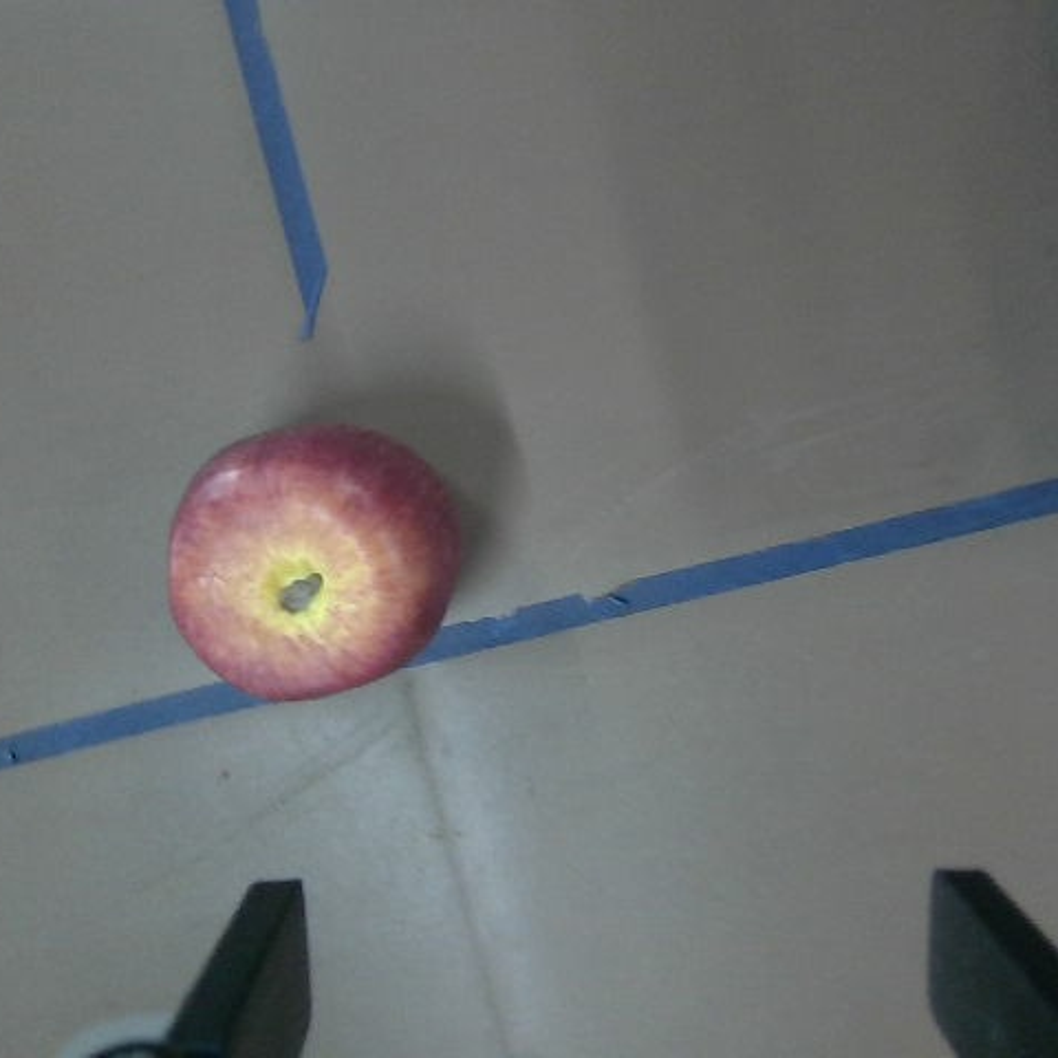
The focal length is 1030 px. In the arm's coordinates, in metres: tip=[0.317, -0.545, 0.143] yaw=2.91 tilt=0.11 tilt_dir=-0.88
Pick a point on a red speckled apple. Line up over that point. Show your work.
Red speckled apple: at (314, 538)
Spot straight below the gripper: (620, 695)
Offset right in the picture: about -0.072 m
Offset up in the picture: about 0.053 m
Picture right, in the arm's axes = (cos(yaw), sin(yaw)) = (cos(2.91), sin(2.91)) = (-0.973, 0.230)
Picture up, in the arm's axes = (-sin(yaw), cos(yaw)) = (-0.230, -0.973)
Move = offset right * picture right + offset up * picture up = -0.072 * (-0.973, 0.230) + 0.053 * (-0.230, -0.973) = (0.058, -0.068) m
Target = tip + move = (0.317, -0.545) + (0.058, -0.068) = (0.375, -0.613) m
Distance to move = sqrt(0.058^2 + (-0.068)^2) = 0.089 m
Lined up before the move (within 0.02 m)? 0.089 >= 0.02, so no
